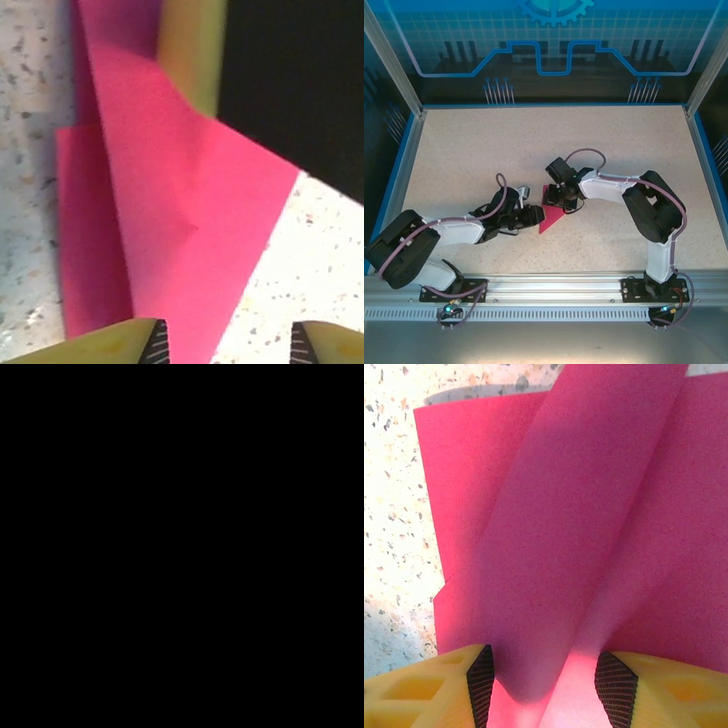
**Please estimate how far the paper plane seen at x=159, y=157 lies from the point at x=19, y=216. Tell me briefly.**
~3.6 cm

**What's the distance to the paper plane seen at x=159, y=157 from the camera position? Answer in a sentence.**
The paper plane seen at x=159, y=157 sits about 12.8 cm away.

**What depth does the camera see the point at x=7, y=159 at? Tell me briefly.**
About 10.7 cm from the camera.

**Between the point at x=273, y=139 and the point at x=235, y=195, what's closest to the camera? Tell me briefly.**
The point at x=273, y=139, I think.

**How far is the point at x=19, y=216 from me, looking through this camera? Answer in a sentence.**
The point at x=19, y=216 sits about 10.9 cm away.

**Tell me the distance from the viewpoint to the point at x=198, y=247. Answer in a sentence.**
It's about 14.0 cm away.

